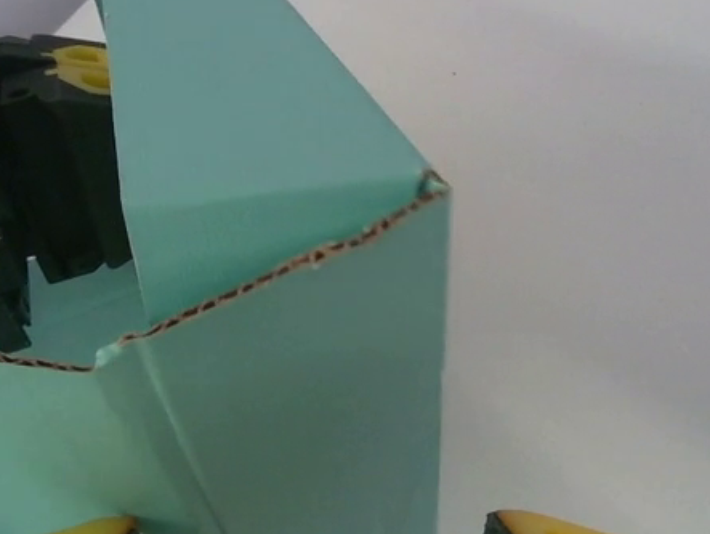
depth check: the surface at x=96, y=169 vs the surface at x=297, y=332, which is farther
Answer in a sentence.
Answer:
I'd go with the surface at x=96, y=169.
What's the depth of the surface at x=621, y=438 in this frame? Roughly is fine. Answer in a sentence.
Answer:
I'd estimate 26 centimetres.
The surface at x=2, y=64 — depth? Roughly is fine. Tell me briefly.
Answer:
About 17 centimetres from the camera.
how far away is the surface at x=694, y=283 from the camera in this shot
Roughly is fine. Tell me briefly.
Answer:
28 centimetres, roughly.
